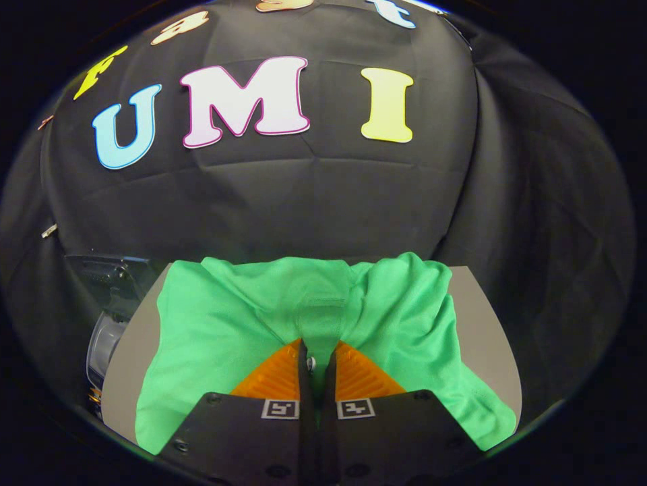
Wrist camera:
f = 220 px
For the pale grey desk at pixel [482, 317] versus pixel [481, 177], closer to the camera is the pale grey desk at pixel [482, 317].
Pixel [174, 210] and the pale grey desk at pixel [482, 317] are 31.5 in apart.
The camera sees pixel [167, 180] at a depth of 20.9 in.
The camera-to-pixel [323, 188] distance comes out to 24.6 in.
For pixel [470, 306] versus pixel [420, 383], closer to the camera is pixel [420, 383].
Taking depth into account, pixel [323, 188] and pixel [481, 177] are 19.9 in apart.
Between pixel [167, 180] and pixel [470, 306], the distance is 30.7 in.
